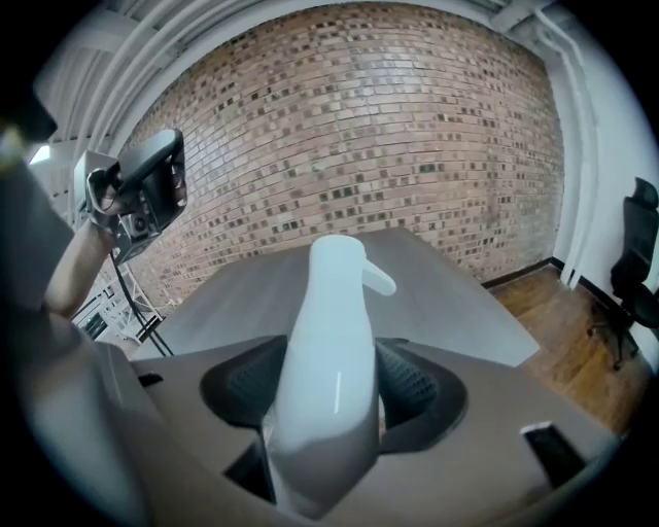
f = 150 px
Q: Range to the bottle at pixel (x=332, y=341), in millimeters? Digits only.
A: 81
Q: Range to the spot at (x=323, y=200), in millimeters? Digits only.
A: 876
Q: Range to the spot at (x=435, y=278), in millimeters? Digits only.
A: 386
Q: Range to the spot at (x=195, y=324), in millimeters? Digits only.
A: 434
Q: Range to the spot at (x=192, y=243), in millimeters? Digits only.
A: 1084
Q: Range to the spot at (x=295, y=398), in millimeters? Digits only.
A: 62
